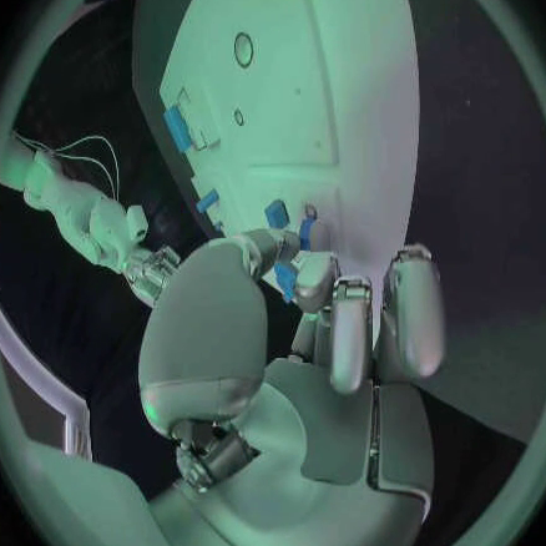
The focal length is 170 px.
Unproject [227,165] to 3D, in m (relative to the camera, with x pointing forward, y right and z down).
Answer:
(0.203, -0.062, -0.113)

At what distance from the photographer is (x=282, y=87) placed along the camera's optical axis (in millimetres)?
88

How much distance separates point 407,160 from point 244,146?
0.478ft

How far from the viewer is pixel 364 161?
90mm

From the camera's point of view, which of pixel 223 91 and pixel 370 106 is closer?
pixel 370 106

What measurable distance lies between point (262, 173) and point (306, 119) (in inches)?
3.09

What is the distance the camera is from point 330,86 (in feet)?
0.24

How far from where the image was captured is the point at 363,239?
12.9 centimetres

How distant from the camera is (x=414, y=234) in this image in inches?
3.65

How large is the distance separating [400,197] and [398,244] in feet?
0.11

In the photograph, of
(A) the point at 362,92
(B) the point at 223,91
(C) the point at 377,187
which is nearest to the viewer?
(A) the point at 362,92

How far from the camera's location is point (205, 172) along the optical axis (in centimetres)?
27.1

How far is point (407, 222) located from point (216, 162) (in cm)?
24.1

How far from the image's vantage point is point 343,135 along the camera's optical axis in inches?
3.48

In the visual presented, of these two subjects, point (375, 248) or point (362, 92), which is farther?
point (375, 248)

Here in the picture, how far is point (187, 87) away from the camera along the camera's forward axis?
0.449 ft

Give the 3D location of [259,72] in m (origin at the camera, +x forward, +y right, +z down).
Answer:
(0.089, -0.012, -0.116)

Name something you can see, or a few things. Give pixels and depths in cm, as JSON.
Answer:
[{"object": "white task board", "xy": [344, 102], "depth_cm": 7.5}]
